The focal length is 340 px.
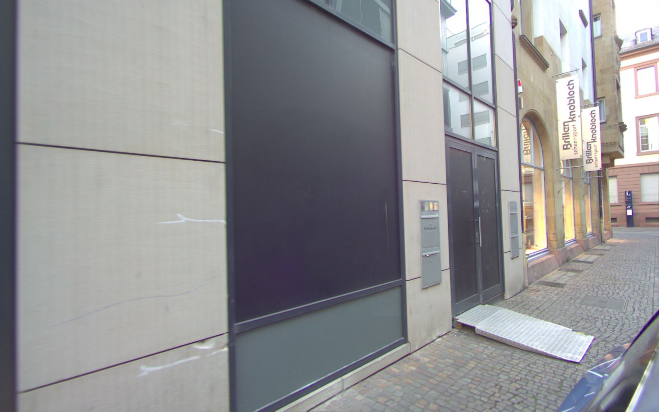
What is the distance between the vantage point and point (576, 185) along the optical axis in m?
11.8

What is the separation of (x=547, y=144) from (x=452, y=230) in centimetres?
663

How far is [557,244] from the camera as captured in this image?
8.92 metres

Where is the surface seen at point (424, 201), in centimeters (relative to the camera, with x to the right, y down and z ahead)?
(109, 0, 376)

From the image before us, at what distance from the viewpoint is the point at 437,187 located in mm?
4027

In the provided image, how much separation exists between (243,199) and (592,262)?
10399mm

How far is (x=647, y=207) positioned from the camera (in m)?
26.5

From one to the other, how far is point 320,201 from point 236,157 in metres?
0.81

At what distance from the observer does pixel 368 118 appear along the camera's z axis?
320cm

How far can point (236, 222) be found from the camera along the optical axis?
216cm

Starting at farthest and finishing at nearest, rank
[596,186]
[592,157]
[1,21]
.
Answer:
[596,186] > [592,157] > [1,21]

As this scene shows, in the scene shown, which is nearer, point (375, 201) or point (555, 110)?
point (375, 201)

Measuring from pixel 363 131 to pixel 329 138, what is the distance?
45 centimetres

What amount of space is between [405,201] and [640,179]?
110 feet

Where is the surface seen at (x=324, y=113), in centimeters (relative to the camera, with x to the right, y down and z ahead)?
(-1, -69, 278)

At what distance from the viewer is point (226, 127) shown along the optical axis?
2.13 m

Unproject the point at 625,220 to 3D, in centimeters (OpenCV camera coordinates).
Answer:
(2408, 145, 2734)

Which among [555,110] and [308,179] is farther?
[555,110]

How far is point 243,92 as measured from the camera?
2226 millimetres

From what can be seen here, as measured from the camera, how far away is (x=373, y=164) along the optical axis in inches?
127

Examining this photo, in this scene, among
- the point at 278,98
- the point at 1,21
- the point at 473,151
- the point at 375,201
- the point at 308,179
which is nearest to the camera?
the point at 1,21

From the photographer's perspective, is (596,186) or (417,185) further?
(596,186)

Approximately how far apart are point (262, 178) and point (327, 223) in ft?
2.22
